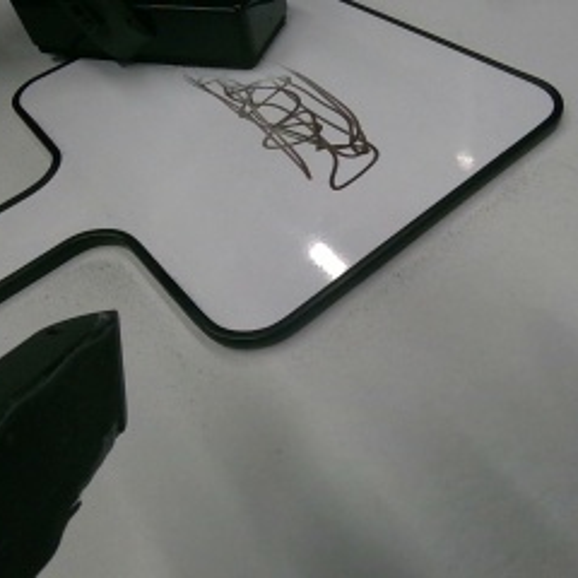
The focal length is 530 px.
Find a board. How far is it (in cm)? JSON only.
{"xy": [172, 227], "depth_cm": 18.4}
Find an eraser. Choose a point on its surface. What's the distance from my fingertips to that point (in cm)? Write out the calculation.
Where the fingertips would meet: at (360, 319), depth ~ 11.2 cm
Eraser: at (160, 30), depth ~ 23.4 cm
Forward = object depth - fingertip depth = 23.4 - 11.2 = 12.2 cm
Right of the fingertips ~ -8.0 cm
Down from the fingertips ~ -12.3 cm
Straight-line distance = sqrt(forward**2 + right**2 + down**2) = sqrt(12.2**2 + (-8.0)**2 + (-12.3)**2) = 19.1 cm
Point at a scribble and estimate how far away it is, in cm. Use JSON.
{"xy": [292, 119], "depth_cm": 21.1}
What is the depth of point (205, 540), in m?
0.125
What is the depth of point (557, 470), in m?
0.124
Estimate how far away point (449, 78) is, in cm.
21.5
